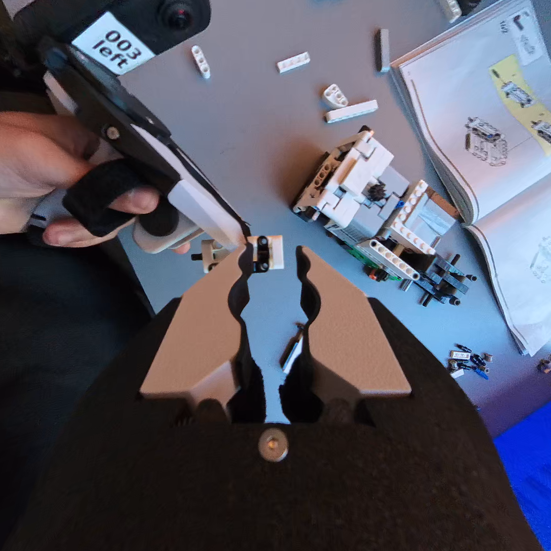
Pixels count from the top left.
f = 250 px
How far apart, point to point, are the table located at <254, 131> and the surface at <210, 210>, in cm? 13.7 cm
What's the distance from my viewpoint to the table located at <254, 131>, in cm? 24.2 cm
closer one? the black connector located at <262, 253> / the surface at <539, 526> the black connector located at <262, 253>
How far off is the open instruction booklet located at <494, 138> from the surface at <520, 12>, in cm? 14.0 cm
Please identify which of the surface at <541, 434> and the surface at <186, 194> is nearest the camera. the surface at <186, 194>
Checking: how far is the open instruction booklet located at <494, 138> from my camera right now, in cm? 26.5 cm
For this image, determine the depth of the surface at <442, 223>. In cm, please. 21.6 cm
